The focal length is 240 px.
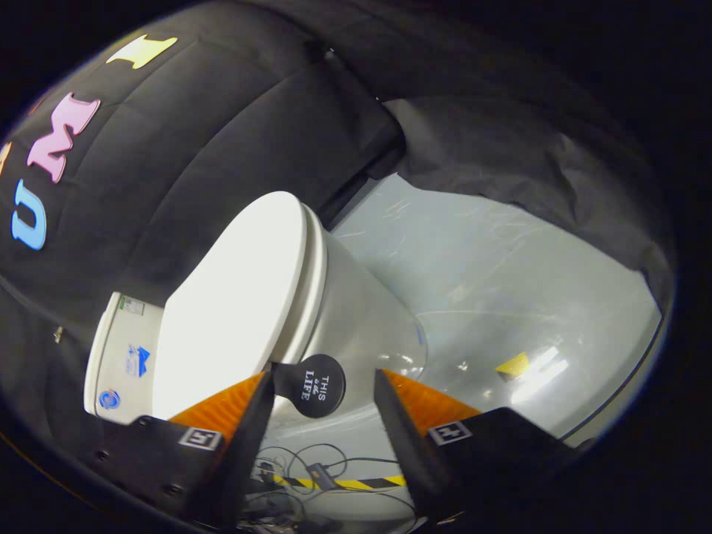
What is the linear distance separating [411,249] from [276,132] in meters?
0.59

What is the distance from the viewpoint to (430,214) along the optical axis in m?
0.69

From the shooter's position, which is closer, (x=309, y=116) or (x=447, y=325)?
(x=447, y=325)

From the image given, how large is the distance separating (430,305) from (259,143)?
2.419ft

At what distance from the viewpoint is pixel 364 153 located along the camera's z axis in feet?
2.66

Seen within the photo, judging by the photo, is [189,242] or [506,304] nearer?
[506,304]

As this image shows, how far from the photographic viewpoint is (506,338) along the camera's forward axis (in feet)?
1.33

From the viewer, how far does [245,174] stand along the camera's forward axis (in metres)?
0.67

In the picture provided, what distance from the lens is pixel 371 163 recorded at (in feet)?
2.97

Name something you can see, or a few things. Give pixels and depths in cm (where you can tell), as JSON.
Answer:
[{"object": "white toilet", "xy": [354, 311]}, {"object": "white tank", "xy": [129, 357]}, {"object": "yellow marker", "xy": [514, 366], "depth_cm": 34.7}, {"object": "glossy grey floor", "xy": [496, 281], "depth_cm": 48.4}]

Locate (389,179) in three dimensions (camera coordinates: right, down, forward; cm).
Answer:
(14.1, -39.4, 87.7)

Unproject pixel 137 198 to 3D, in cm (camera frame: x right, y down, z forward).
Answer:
(-71.2, -27.5, 50.5)

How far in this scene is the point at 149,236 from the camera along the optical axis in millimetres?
618

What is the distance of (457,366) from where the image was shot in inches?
17.20

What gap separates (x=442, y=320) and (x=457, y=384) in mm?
178

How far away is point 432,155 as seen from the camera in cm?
69.0

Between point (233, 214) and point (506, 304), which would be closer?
point (506, 304)

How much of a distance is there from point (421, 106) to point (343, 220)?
22.52 inches
